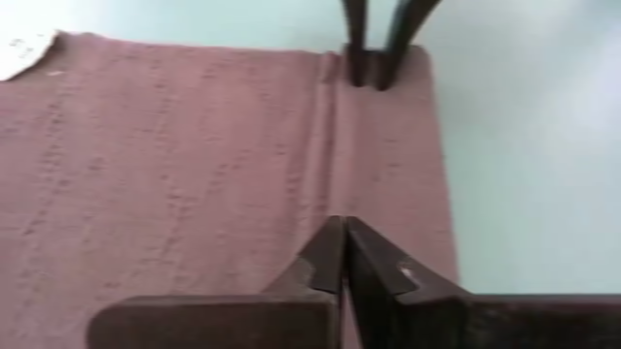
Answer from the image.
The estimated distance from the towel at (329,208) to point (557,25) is 315 mm.
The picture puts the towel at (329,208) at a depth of 186 mm.
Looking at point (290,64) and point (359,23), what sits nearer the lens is point (359,23).
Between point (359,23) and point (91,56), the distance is 222 mm.
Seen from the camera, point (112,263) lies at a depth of 173 mm.
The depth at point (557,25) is 310 mm.
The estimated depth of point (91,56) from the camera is 260 mm.
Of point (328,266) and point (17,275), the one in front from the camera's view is point (328,266).
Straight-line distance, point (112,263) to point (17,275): 48 mm.
